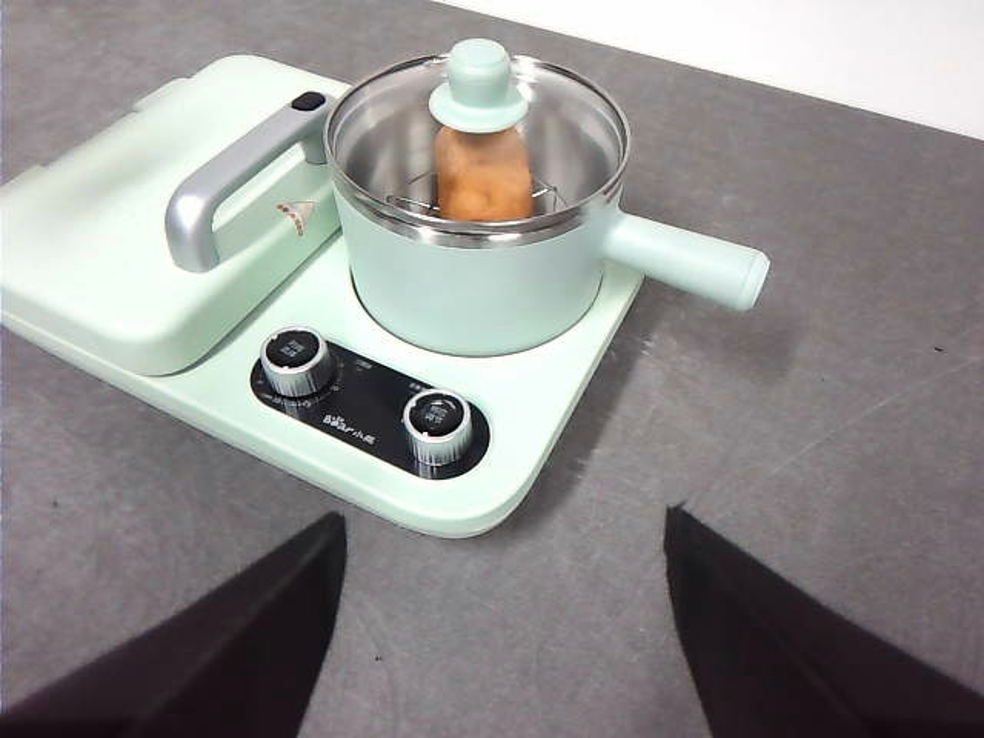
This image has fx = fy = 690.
the potato at (x=485, y=176) left/right of gripper:
left
the small steamer at (x=469, y=277) from gripper fingertips:
0.23 metres
the lid at (x=478, y=96) distance from fingertips:
0.26 metres
